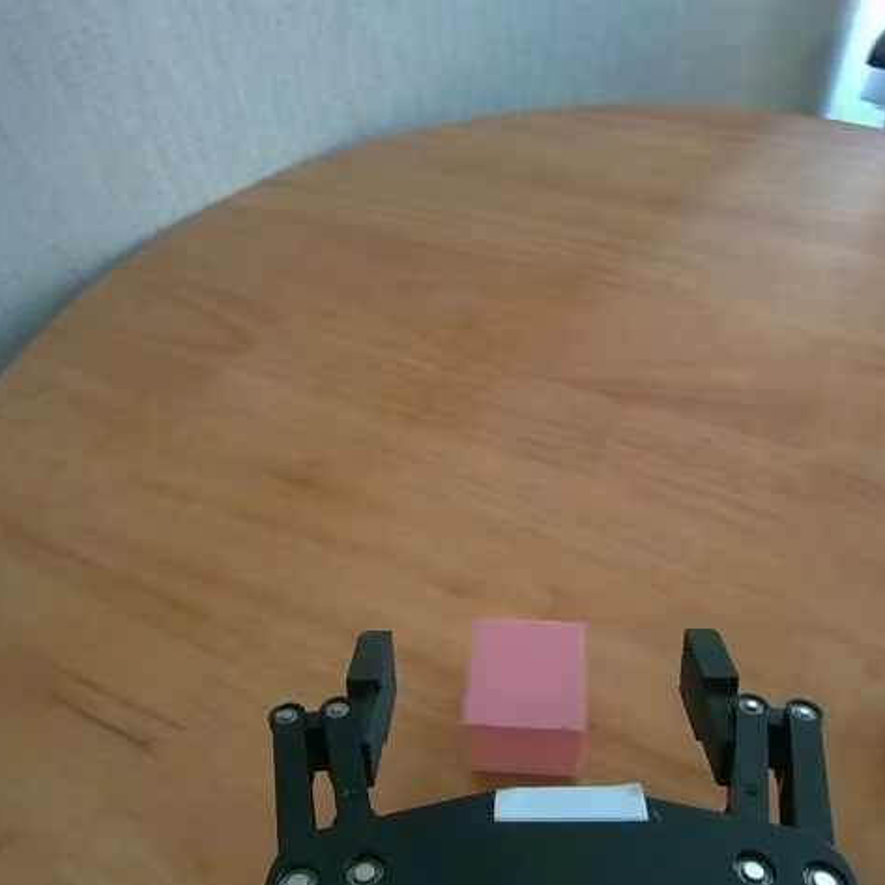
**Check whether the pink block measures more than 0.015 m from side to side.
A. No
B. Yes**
B. Yes

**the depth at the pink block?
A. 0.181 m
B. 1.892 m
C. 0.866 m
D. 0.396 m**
A. 0.181 m

